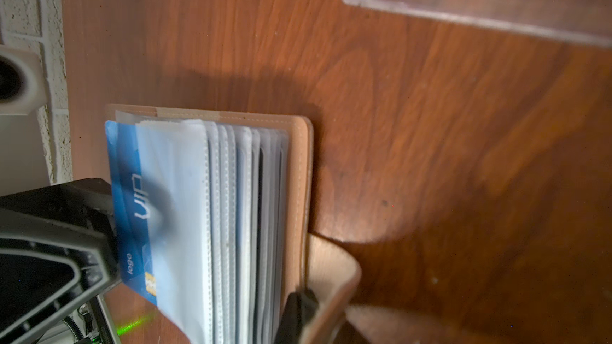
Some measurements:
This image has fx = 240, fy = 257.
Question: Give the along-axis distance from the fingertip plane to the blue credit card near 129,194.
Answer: 0.041 m.

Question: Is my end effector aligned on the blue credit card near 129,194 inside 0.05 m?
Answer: No.

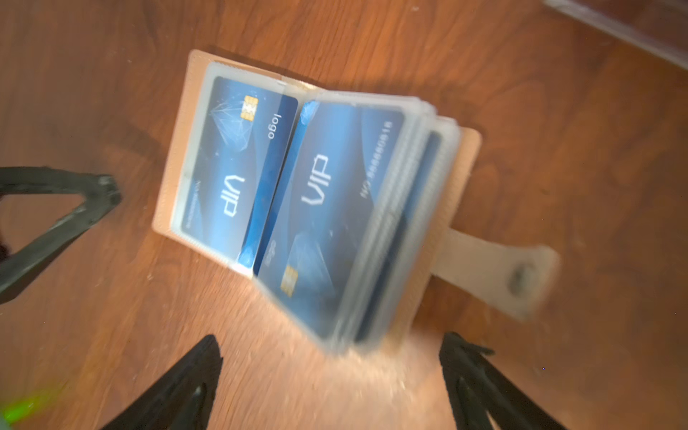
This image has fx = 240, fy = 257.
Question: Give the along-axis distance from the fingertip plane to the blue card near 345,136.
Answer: 0.041 m.

